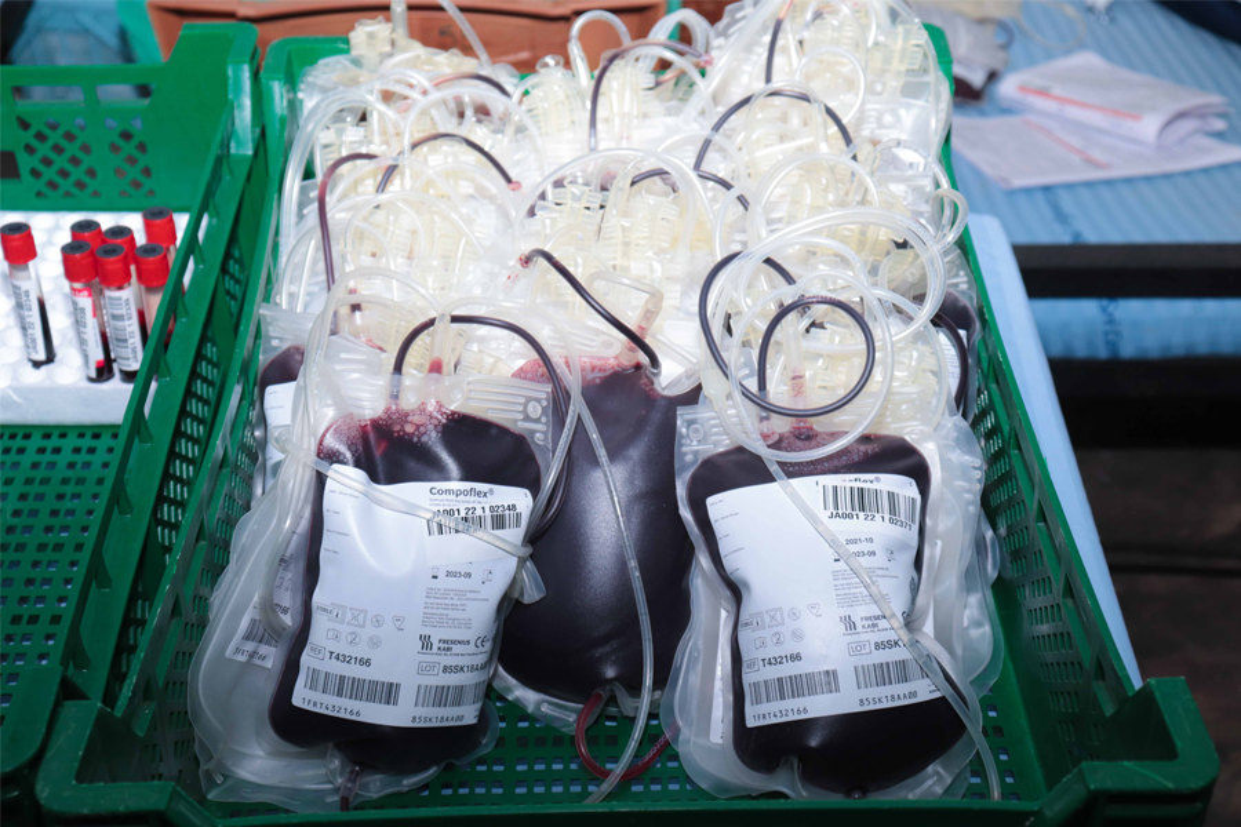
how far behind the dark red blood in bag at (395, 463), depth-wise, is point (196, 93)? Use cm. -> Roughly 20.3 cm.
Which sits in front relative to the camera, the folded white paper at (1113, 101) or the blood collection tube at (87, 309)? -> The blood collection tube.
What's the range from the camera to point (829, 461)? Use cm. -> Roughly 52.3 cm.
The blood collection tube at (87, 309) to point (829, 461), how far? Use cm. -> Roughly 37.8 cm.
